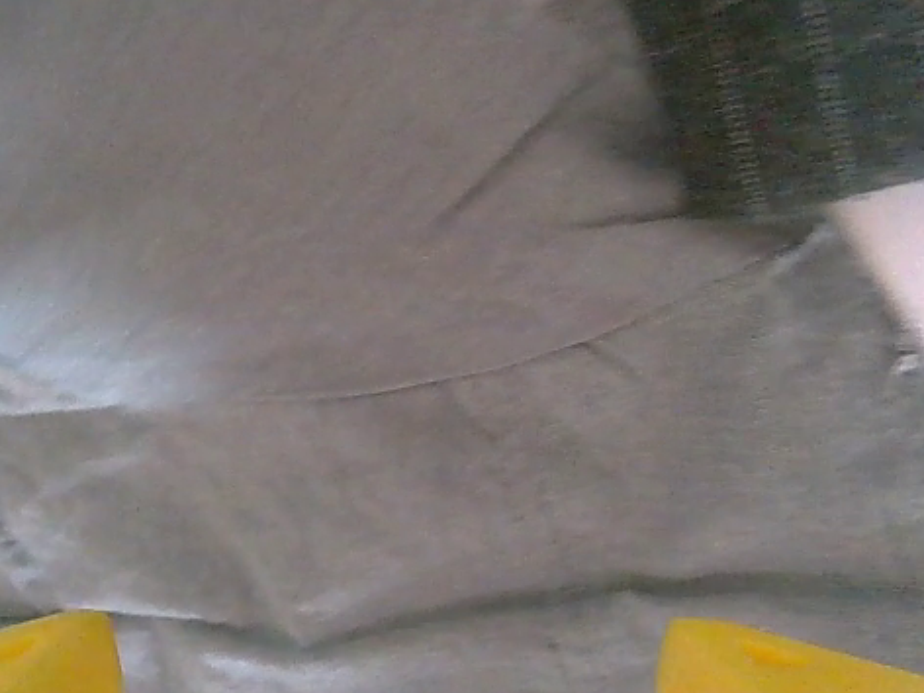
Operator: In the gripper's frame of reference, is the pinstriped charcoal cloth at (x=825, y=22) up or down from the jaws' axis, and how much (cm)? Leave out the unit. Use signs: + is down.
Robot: -7.0
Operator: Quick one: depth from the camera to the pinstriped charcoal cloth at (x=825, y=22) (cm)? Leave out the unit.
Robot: 9.8
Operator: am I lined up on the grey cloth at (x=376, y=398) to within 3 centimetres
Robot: Yes
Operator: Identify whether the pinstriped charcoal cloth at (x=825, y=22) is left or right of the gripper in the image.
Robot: right
